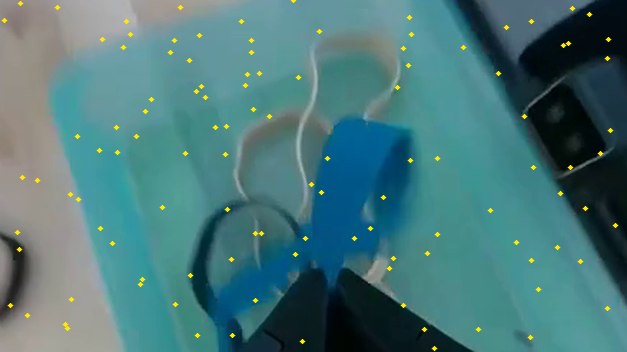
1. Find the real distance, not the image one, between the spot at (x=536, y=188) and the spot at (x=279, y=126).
139 millimetres
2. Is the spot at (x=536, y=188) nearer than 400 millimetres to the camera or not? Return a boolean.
true
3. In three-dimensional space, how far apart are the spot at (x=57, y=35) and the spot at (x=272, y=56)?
135 millimetres
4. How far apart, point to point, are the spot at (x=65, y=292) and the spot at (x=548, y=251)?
250 millimetres
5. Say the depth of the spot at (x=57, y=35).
274 millimetres
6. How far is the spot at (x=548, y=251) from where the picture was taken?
242 millimetres
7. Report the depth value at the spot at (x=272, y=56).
255 millimetres
